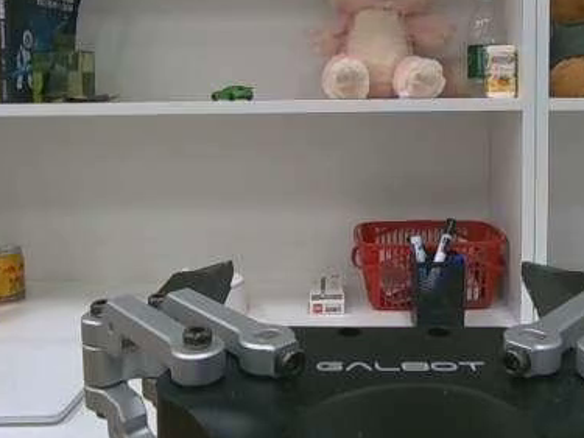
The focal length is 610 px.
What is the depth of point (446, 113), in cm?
114.6
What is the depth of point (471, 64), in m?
1.011
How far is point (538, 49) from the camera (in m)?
0.898
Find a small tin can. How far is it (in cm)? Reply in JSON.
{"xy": [7, 275], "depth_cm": 103.9}
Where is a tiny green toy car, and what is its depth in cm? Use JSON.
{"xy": [229, 92], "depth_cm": 99.1}
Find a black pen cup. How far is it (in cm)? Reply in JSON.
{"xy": [438, 290], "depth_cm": 89.6}
